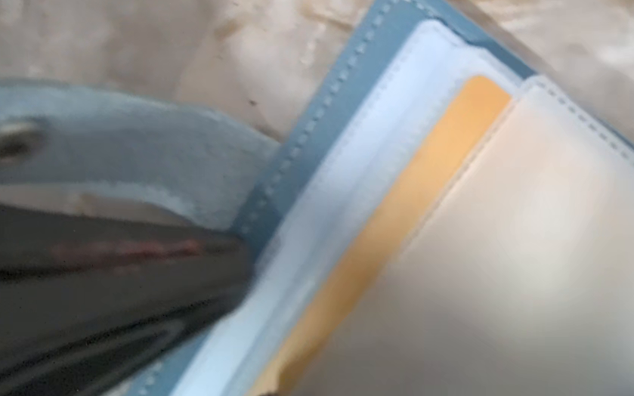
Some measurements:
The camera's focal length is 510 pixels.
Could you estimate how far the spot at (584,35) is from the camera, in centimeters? Roughly 9.0 cm from the viewpoint.
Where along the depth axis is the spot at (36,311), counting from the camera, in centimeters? 7.9 cm or so.
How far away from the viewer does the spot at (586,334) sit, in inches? About 3.4 in from the camera.
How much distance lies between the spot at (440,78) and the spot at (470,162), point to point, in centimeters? They're about 1.7 cm apart.
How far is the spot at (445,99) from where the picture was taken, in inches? Close to 3.8 in.
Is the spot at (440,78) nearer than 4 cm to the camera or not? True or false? False
